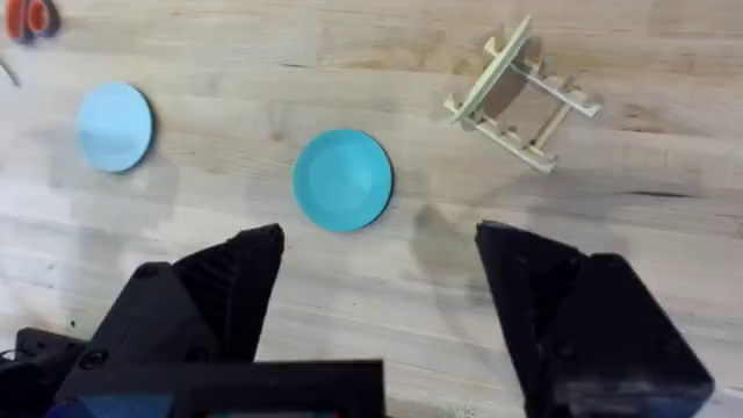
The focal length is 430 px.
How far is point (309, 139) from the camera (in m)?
0.490
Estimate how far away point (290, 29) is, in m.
0.494
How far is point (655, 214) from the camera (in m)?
0.408
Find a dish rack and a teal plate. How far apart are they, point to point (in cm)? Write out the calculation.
Dish rack: at (520, 99), depth ≈ 43.5 cm
Teal plate: at (343, 180), depth ≈ 47.6 cm
Offset across the image ≈ 20.2 cm
Depth offset = 47.6 - 43.5 = 4.1 cm
Total distance = sqrt(offset across the image^2 + depth offset^2) = sqrt(20.2^2 + 4.1^2) = 20.6 cm
